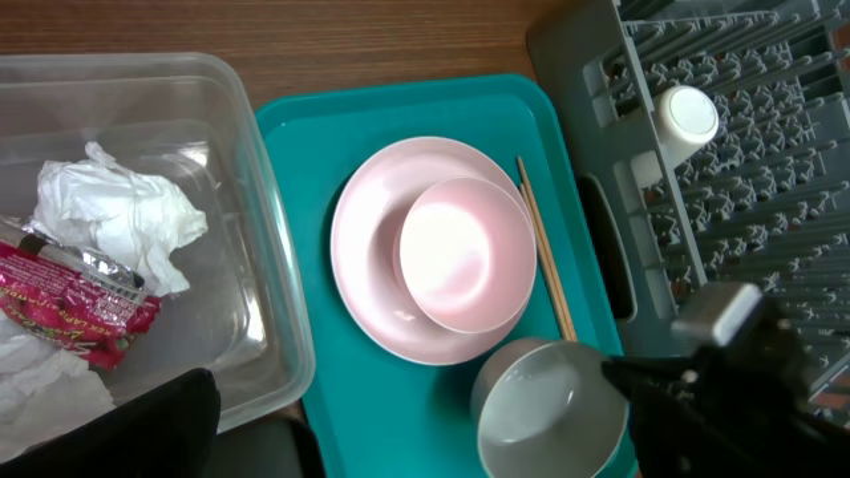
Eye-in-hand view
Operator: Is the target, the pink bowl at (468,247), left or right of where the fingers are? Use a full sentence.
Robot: With the gripper as reference, the pink bowl at (468,247) sits to the right.
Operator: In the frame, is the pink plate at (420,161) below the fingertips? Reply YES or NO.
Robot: NO.
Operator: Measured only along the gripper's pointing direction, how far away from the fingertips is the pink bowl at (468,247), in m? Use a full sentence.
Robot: Looking down the gripper's axis, the fingertips are behind the pink bowl at (468,247) by 0.266 m.
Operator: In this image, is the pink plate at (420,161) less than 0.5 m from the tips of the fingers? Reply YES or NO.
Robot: YES
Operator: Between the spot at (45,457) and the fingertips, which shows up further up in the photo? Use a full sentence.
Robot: The fingertips are further up in the photo.
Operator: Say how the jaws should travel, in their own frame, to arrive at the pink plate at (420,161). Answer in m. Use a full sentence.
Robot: In gripper coordinates, the offset from the fingertips to the pink plate at (420,161) is 0.005 m left, 0.028 m down and 0.285 m forward.
